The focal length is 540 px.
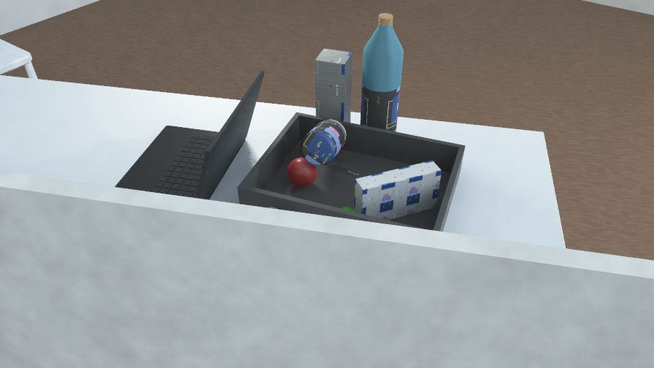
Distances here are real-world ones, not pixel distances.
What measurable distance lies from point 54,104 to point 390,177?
979mm

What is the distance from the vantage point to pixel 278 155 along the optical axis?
3.962 ft

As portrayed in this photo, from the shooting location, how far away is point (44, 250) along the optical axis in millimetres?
542

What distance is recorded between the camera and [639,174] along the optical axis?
88.24 inches

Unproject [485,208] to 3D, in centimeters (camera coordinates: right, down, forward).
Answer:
(33.2, 5.1, 112.9)

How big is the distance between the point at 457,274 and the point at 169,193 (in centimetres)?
83.4

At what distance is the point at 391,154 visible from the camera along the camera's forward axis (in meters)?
1.247

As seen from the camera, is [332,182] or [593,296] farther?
[332,182]

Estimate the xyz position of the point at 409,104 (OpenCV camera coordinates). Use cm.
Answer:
(41.2, -39.8, 268.7)

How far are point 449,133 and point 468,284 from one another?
93.8 cm

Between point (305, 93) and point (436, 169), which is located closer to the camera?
point (436, 169)

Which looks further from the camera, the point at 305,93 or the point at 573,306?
the point at 305,93

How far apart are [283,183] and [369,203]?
23.2 cm

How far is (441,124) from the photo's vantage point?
4.524 feet

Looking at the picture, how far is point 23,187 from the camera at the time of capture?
0.493 m

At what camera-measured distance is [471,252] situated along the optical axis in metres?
0.428

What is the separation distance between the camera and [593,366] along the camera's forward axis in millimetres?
483
